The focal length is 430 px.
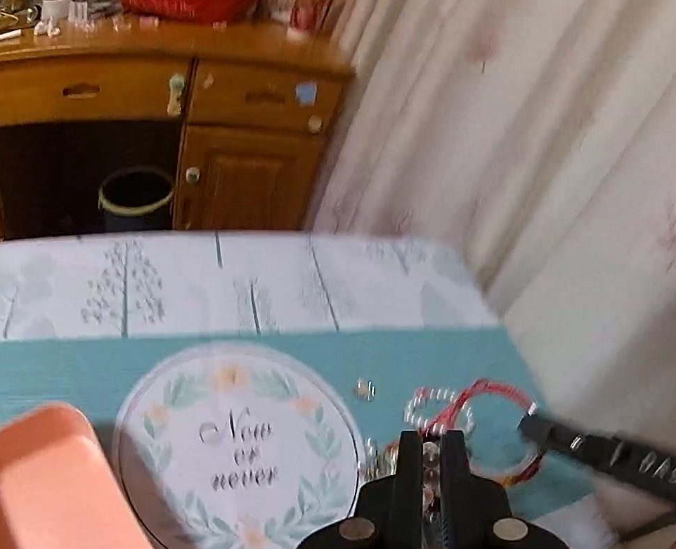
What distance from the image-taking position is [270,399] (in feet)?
1.149

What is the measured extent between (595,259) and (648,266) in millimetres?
63

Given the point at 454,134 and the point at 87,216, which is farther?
the point at 87,216

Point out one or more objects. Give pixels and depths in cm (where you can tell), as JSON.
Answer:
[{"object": "orange tray", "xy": [46, 535]}, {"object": "printed table mat", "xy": [3, 366]}, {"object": "curtain", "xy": [671, 106], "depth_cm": 28.8}, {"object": "red bracelet", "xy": [481, 401]}, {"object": "wooden desk", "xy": [123, 141], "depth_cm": 86.4}]

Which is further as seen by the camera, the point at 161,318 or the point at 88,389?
the point at 161,318

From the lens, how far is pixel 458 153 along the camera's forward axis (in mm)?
647

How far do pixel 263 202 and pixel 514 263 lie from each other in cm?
69.8

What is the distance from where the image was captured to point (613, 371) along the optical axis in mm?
370

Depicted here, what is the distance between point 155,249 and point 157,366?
14.6cm

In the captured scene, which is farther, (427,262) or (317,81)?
(317,81)

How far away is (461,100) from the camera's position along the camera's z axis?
0.617 metres

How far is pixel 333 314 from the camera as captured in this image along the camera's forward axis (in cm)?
44.1

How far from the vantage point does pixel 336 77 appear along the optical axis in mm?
893

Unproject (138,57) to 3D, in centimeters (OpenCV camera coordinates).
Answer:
(-42.7, -44.9, 74.2)

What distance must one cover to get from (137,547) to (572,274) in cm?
47.1

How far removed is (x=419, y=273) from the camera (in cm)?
53.2

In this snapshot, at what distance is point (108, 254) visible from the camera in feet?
1.359

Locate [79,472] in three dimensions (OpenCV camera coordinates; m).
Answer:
(-0.200, 0.133, 0.255)
